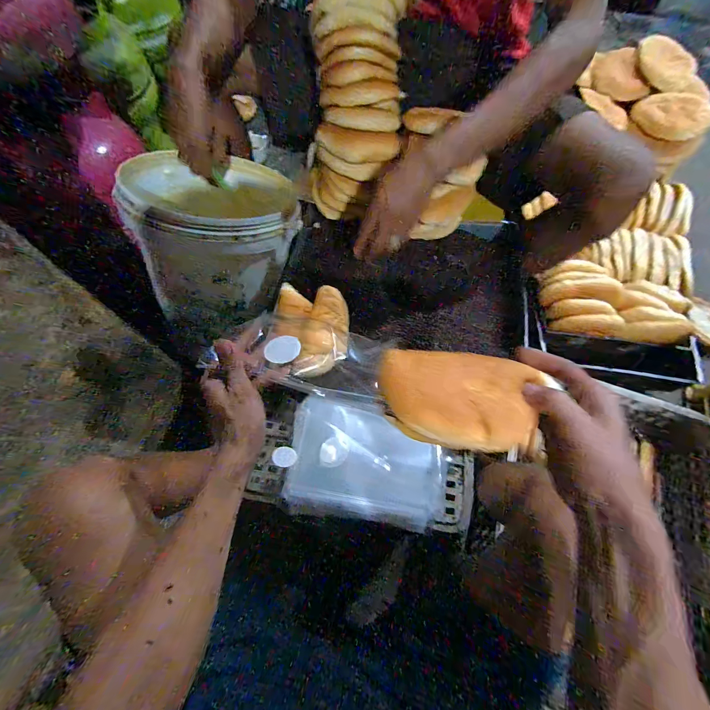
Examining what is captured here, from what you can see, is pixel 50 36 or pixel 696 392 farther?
pixel 696 392

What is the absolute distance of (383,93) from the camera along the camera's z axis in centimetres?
52.8

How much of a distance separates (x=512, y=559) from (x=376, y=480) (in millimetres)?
200

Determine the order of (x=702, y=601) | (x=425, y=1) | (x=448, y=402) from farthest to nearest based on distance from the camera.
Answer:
(x=702, y=601)
(x=425, y=1)
(x=448, y=402)

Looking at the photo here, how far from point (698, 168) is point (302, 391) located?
78.00 inches

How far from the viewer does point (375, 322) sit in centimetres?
66.9

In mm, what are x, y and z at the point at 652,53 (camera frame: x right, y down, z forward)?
(699, -710, 753)

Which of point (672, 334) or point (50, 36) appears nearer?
point (50, 36)

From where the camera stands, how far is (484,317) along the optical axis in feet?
2.17

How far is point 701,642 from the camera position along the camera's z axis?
1.837 ft

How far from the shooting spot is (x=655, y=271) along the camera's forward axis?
2.423ft

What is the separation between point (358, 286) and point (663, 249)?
724mm

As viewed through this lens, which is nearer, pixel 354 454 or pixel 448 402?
pixel 448 402

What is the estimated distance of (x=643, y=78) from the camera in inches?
30.24

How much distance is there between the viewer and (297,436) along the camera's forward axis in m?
0.50

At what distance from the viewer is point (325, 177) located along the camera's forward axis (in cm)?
58.9

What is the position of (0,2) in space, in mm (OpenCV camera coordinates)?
(-437, -435, 395)

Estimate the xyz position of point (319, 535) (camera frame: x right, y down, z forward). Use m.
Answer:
(-0.051, 0.257, 0.457)

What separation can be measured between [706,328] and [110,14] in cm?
161.6

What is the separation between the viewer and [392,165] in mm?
570

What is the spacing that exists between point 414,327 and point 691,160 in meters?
1.72

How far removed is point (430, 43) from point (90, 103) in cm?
57.4

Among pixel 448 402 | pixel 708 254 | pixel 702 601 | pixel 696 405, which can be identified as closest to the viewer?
pixel 448 402
